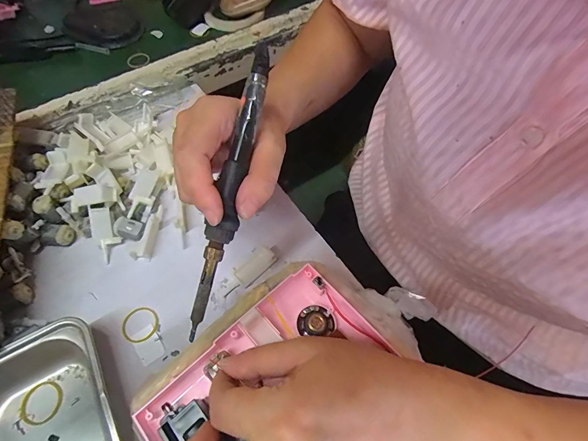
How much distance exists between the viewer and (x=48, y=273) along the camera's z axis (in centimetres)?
30.5

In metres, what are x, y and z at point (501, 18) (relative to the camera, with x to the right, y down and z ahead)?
(0.112, -0.109, 0.185)

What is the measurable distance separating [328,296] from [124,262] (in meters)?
0.20

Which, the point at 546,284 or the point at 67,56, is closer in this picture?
the point at 546,284

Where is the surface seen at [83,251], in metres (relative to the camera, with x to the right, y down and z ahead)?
(-0.209, 0.030, 0.316)

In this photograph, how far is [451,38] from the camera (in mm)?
203

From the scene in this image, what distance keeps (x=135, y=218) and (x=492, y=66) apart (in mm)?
315

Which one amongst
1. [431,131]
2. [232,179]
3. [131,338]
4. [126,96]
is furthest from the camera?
[126,96]

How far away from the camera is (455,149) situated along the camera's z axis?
0.758 feet

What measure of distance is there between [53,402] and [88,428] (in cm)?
3.7

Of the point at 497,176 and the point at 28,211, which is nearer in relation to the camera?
the point at 497,176

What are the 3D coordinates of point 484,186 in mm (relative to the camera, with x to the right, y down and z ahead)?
(124, -23, 225)

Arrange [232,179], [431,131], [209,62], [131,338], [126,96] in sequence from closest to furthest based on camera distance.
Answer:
[232,179] < [431,131] < [131,338] < [126,96] < [209,62]

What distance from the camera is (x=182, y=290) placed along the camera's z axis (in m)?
0.30

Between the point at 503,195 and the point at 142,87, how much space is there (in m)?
0.40

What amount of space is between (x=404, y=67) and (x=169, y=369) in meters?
0.28

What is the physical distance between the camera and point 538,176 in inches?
7.89

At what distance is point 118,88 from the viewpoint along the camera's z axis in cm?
40.5

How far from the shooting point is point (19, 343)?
0.23 m

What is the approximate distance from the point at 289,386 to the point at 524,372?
0.857 ft

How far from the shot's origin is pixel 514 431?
173 millimetres

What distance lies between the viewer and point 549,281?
8.49 inches

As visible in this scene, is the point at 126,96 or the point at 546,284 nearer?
the point at 546,284
